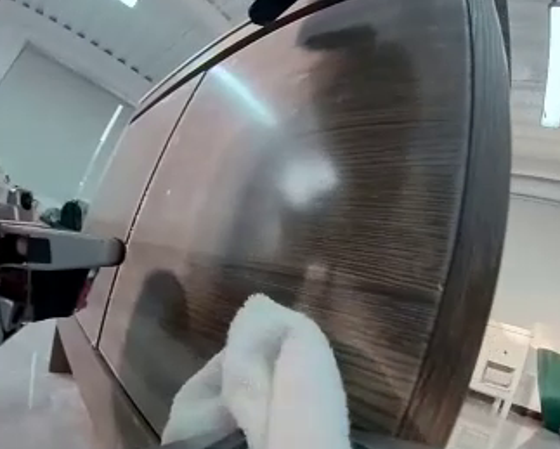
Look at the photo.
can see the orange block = no
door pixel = (x=316, y=200)
